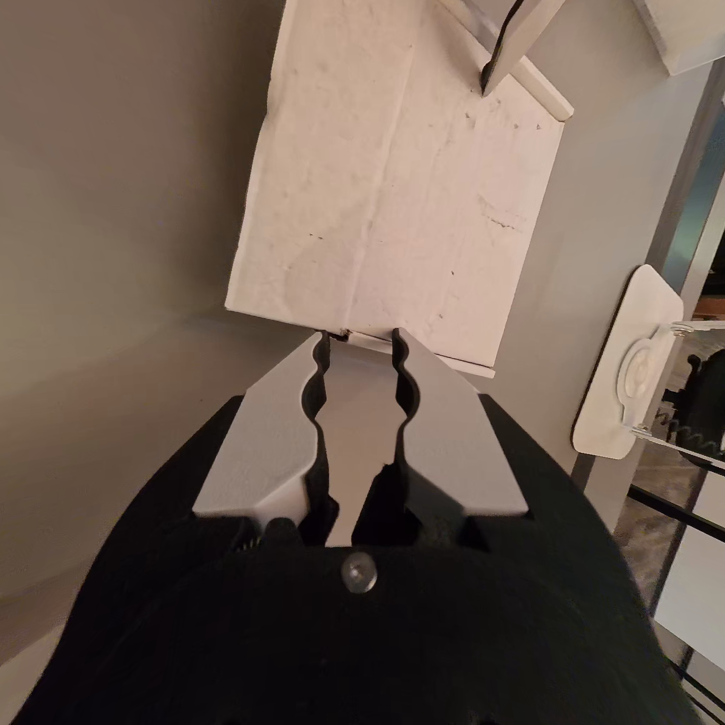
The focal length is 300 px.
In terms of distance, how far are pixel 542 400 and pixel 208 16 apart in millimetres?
361

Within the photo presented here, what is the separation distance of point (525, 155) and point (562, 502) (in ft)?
0.594

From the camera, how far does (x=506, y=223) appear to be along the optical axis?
6.65 inches

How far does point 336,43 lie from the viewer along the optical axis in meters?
0.115

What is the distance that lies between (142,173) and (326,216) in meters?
0.087

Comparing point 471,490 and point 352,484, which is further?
point 352,484

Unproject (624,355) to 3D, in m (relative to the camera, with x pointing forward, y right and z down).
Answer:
(0.361, 0.311, -0.008)

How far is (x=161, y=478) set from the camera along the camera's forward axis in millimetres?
68

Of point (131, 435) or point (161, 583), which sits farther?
point (131, 435)

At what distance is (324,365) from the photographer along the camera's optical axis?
0.123m

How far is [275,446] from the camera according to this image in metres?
0.076

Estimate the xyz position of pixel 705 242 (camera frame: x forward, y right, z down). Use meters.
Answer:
(0.404, 0.455, -0.159)

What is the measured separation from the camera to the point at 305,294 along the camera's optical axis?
128mm

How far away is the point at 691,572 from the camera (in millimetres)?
3107

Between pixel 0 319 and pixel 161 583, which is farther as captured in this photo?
pixel 0 319

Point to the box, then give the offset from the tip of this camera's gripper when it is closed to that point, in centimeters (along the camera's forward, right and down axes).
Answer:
(400, 189), offset (-1.5, 1.7, -6.3)

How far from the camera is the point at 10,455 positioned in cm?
13.4

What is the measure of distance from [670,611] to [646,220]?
4954 millimetres
